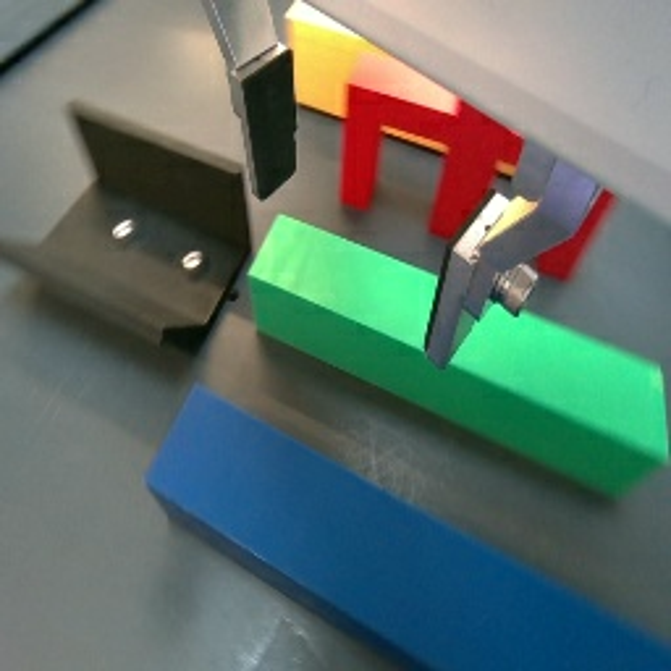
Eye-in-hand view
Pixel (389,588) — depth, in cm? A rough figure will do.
Roughly 15 cm from the viewpoint.
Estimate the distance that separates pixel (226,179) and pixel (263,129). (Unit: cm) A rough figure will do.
Looks like 8 cm.
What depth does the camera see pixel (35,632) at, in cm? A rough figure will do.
Looks like 17 cm.
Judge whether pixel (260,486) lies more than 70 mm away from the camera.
Yep
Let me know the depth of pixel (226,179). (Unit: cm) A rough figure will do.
I'd estimate 23 cm.
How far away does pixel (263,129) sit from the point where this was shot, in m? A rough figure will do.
Looks like 0.15 m.
